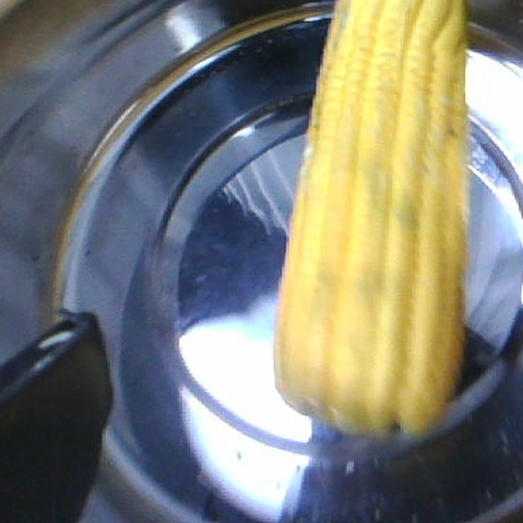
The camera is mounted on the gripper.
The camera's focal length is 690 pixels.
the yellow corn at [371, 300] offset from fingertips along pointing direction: 2.1 cm
